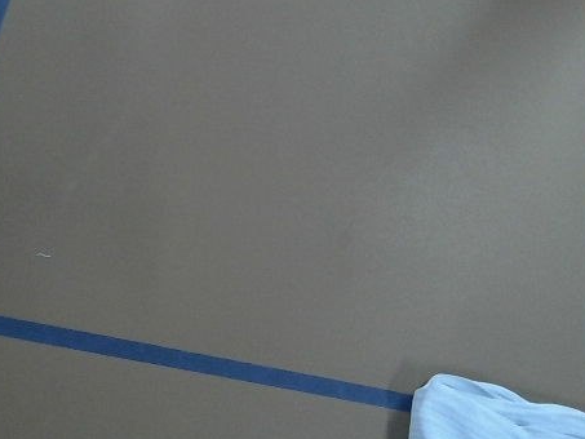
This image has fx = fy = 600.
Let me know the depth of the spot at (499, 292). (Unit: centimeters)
It's about 37.1 centimeters away.

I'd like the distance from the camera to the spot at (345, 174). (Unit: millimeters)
I'd say 369 millimeters.

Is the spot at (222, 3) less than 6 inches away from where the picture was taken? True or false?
false

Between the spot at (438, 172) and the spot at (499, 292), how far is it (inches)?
~3.3 inches

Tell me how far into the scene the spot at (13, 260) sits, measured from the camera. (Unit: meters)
It's roughly 0.310 meters from the lens.

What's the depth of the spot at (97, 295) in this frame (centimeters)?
About 31.5 centimeters from the camera.

